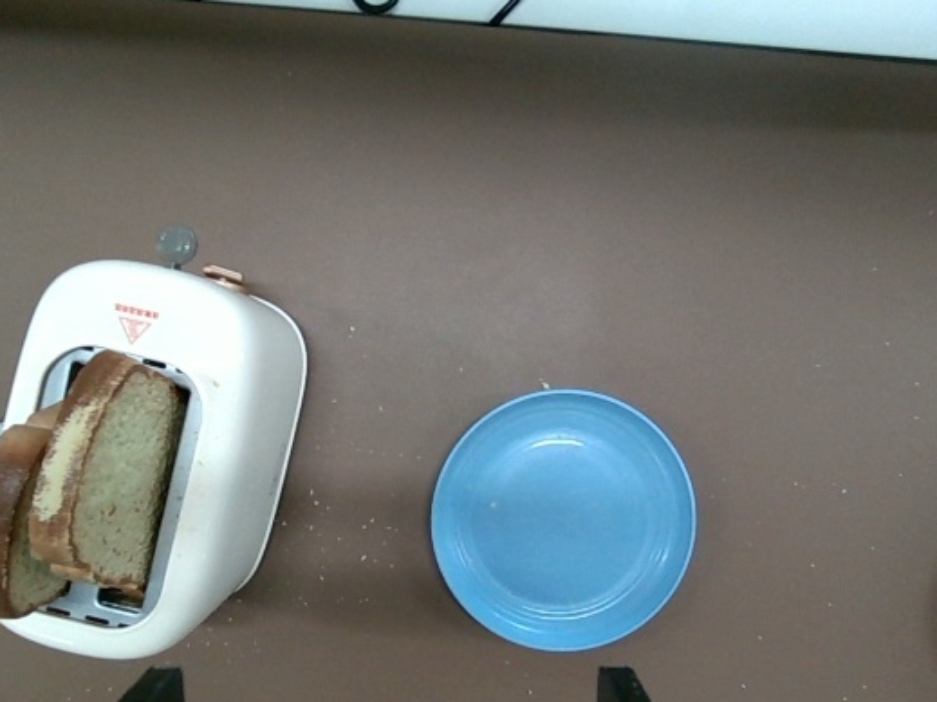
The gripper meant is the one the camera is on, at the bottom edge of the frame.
The bread slice at (100, 489) is the target. How far do I shift sideways and vertically to align?
Answer: Left 14.3 cm, up 1.6 cm.
How much farther forward along the tool axis is the blue plate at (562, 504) than the fingertips?
Answer: 37.5 cm.
You're trying to reach the blue plate. Move left or right?
Answer: Right.
so is the white toaster left of the tool tip or what
Return a boolean.
Answer: True
How far in the gripper's pointing direction does the bread slice at (100, 489) lie beyond the fingertips?
Answer: 15.4 cm.
Still short of the white toaster after the jaws advance 50 cm straight ahead? Return a boolean.
Answer: False
